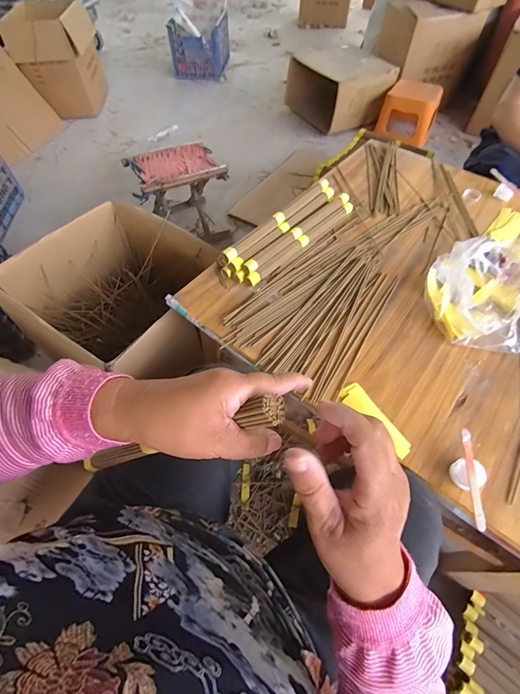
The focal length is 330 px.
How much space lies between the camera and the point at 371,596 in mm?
200

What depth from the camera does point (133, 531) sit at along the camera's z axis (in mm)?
260

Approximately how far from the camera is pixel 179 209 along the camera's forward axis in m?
1.431

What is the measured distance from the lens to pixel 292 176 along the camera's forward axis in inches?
60.94

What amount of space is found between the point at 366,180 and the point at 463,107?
1.580m

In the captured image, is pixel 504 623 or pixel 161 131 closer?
pixel 504 623

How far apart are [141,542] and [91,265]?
0.825 meters

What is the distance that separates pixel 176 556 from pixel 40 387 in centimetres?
16.8

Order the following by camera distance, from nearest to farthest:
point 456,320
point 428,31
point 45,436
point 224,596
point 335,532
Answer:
point 335,532, point 45,436, point 224,596, point 456,320, point 428,31

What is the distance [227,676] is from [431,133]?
2289 millimetres

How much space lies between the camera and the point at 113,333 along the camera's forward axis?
0.782 m

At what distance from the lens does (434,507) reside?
0.396 m

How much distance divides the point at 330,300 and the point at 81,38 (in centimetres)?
209.2

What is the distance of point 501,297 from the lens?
57.0 centimetres

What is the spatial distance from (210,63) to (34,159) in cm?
124.1

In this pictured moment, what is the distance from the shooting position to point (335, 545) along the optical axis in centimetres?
19.7

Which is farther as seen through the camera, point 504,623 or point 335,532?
point 504,623

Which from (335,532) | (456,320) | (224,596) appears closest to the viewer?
(335,532)

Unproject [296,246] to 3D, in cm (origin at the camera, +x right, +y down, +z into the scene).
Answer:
(7.3, -20.1, 66.0)

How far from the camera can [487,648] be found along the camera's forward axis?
1.954 feet

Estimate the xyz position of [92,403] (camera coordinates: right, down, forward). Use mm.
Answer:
(-113, 38, 221)

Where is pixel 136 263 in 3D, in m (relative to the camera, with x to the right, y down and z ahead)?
(-0.368, -0.250, 0.981)

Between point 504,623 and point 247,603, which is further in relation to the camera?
point 504,623
